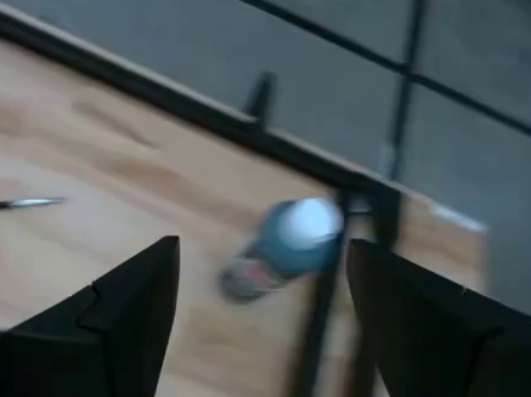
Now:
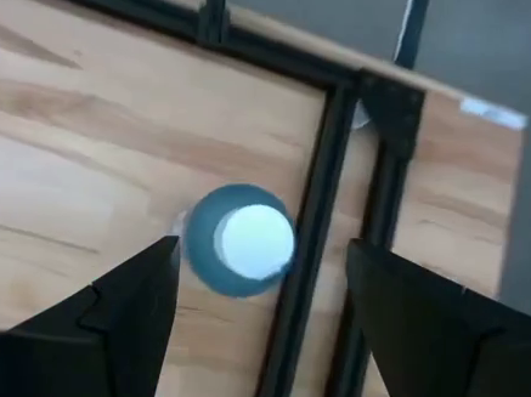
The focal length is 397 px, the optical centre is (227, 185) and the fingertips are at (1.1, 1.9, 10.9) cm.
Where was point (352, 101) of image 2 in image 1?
[355, 196]
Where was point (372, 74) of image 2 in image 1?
[367, 178]
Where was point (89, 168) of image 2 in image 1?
[158, 217]
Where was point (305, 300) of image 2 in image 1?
[317, 343]
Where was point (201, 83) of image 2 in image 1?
[246, 171]
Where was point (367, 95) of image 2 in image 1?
[366, 194]
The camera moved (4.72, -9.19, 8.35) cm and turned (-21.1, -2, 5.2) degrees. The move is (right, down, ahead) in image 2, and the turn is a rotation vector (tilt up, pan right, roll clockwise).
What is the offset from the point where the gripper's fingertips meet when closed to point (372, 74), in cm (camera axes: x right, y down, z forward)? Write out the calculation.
In image 1: (367, 178)
Lens distortion: small
With the camera's turn undone = (367, 178) rotated by (21.1, 2, -5.2) degrees = (387, 7)
Shift in y = 7 - 74 = -67 px
Pixels from centre = 7 - 185 = -178 px
Depth = (focal length * move down - pixels from centre * move ahead) / shift = (397 * (-9.19) - (-178) * 8.35) / (-67) = (-3648.43 - (-1486.3)) / (-67) = -2162.13 / (-67) = 32.3 cm
Right of the camera = (x - centre x) * depth / focal length = (372 - 227) * 32.3 / 397 = 11.8 cm
Down from the camera = (y - centre y) * depth / focal length = (74 - 185) * 32.3 / 397 = -9.0 cm
From the fingertips = (right, down, depth) - fingertips = (11.8, -9.0, 32.3) - (1.1, 1.9, 10.9) = (10.7, -10.9, 21.4) cm
Between the fingers? no
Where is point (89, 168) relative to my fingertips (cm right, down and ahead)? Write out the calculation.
In image 1: (158, 217)
Lens distortion: small
With the camera's turn undone = (158, 217) rotated by (21.1, 2, -5.2) degrees = (167, 74)
Shift in y = 74 - 168 = -94 px
Pixels from centre = 74 - 185 = -111 px
Depth = (focal length * move down - pixels from centre * move ahead) / shift = (397 * (-9.19) - (-111) * 8.35) / (-94) = (-3648.43 - (-926.85)) / (-94) = -2721.58 / (-94) = 29.0 cm
Right of the camera = (x - centre x) * depth / focal length = (89 - 227) * 29.0 / 397 = -10.1 cm
Down from the camera = (y - centre y) * depth / focal length = (168 - 185) * 29.0 / 397 = -1.2 cm
From the fingertips = (right, down, depth) - fingertips = (-10.1, -1.2, 29.0) - (1.1, 1.9, 10.9) = (-11.2, -3.1, 18.1) cm
Between the fingers? no
